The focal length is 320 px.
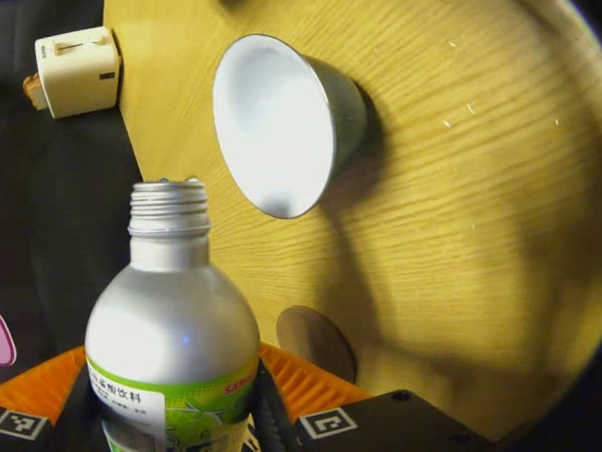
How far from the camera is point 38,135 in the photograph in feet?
1.416

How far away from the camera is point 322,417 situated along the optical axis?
0.078 m

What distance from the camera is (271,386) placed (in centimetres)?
10.1

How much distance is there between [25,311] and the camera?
1.097ft

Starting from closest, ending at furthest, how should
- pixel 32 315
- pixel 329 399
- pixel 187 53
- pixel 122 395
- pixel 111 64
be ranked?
pixel 122 395 < pixel 329 399 < pixel 187 53 < pixel 32 315 < pixel 111 64

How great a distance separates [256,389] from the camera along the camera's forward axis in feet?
0.342

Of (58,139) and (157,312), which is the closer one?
(157,312)

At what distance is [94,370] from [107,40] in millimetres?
645

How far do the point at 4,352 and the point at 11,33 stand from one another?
2.824 ft

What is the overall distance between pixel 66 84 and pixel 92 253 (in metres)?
0.379

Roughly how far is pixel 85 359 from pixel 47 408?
0.039 meters

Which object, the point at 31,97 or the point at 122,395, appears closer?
the point at 122,395

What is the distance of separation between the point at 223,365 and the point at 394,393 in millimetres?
60

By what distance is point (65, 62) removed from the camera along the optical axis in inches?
14.52

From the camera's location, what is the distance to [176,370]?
0.245 ft

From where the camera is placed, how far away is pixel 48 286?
1.237 ft

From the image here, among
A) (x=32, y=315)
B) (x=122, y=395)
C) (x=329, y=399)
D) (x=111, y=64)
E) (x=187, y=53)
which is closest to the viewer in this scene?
(x=122, y=395)

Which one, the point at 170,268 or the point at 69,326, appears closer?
the point at 170,268

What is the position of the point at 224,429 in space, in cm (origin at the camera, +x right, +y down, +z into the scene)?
(-1.7, 8.4, 9.0)

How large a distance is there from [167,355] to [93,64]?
605 millimetres

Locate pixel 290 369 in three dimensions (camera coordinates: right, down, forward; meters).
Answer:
(0.001, 0.064, 0.114)

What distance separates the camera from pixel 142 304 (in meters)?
0.078

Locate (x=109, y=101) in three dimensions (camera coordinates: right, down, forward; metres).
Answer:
(-0.397, -0.317, 0.535)
